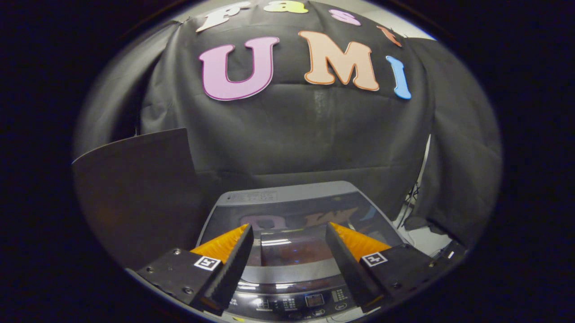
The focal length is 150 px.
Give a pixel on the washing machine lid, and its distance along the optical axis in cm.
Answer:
(287, 215), 29.2 cm

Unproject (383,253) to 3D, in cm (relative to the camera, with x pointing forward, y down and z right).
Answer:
(6.4, 6.5, 6.1)

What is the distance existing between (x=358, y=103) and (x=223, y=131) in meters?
0.500

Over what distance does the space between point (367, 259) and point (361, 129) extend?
0.538 metres

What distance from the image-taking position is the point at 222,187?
55.7cm

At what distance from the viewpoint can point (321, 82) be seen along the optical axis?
1.321 ft

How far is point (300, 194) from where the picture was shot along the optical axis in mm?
335

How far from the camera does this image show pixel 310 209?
0.995ft

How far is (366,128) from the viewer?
1.620 feet

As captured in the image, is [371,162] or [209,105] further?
[371,162]

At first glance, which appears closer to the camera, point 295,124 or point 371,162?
point 295,124

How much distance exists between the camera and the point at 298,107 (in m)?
0.446

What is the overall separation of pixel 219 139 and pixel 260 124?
15.9 centimetres

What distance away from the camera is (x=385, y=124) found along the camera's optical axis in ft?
1.621

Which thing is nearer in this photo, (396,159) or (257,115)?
(257,115)

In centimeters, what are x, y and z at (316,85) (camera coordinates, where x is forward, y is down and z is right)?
(41.4, -31.3, 8.9)

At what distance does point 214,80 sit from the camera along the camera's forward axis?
1.230 ft

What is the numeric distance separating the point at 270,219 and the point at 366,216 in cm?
20.1
